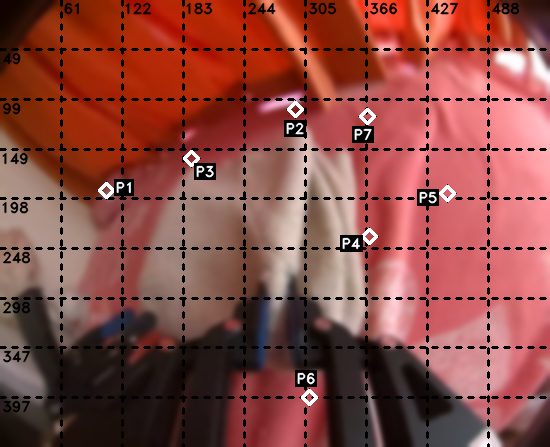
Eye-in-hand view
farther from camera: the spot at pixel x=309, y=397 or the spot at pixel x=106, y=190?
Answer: The spot at pixel x=106, y=190.
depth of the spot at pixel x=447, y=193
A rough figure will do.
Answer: Approx. 16 cm.
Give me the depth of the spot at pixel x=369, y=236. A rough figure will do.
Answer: Approx. 19 cm.
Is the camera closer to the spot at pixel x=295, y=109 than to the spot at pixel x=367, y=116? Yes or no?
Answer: No.
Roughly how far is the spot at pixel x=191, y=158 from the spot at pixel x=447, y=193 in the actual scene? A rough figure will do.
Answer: Approx. 53 cm.
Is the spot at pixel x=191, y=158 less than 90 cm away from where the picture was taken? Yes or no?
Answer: Yes.
